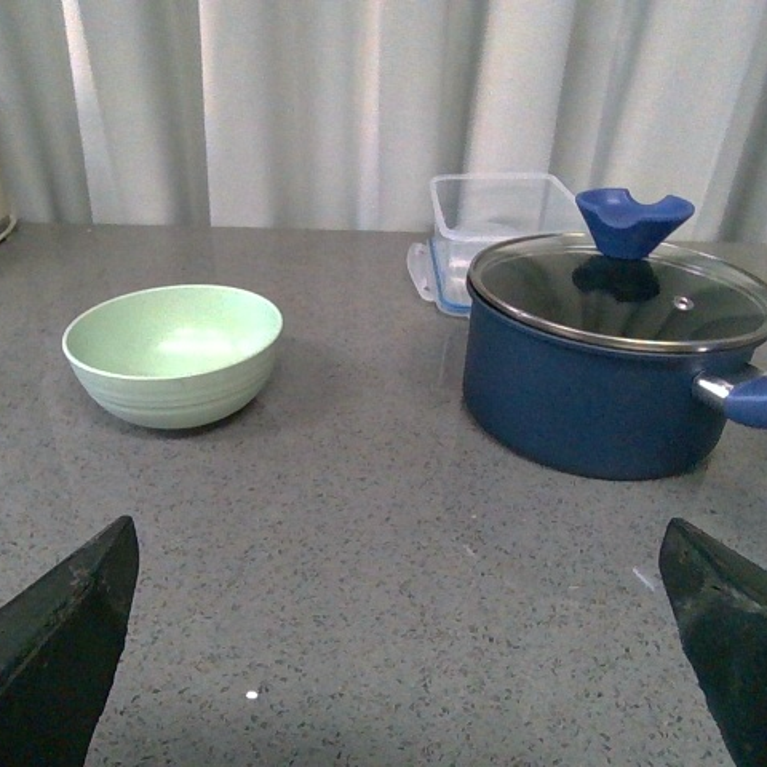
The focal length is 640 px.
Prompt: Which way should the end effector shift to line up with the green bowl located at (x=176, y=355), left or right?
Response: Looks like left.

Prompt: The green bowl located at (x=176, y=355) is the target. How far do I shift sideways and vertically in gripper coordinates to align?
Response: Move 12 centimeters to the left and 13 centimeters down.

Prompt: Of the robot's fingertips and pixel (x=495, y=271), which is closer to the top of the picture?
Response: Pixel (x=495, y=271) is closer to the top edge than the robot's fingertips.

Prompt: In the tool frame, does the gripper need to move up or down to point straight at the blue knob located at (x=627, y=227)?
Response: In the gripper's frame, the vertical direction toward the blue knob located at (x=627, y=227) is down.

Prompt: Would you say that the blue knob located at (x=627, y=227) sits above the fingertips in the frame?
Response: Yes.

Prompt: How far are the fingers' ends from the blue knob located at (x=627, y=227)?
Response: Estimated at 30 centimeters.

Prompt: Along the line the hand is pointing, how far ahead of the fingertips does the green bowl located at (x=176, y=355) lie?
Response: Close to 33 centimeters.

